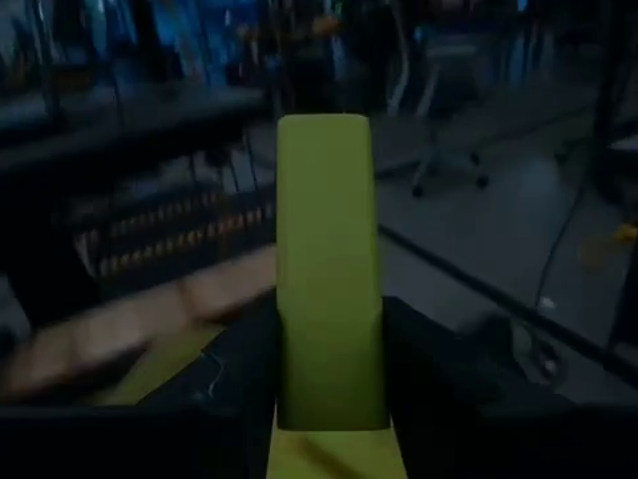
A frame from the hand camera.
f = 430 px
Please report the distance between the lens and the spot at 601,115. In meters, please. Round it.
It's roughly 2.78 meters from the lens.
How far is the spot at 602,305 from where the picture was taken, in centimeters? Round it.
About 160 centimeters.
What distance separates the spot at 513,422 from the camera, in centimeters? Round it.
The camera is 5 centimeters from the spot at 513,422.
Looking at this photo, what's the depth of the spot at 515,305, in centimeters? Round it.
It's roughly 165 centimeters from the lens.
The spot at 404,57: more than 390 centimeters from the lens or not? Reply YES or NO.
NO.
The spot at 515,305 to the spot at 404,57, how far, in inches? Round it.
Somewhere around 61 inches.
